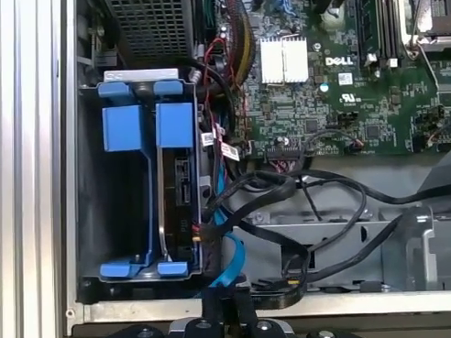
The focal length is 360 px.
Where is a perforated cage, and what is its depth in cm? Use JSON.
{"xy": [151, 9], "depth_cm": 23.9}
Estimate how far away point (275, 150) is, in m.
0.34
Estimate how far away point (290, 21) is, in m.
0.36
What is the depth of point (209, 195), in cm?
26.6
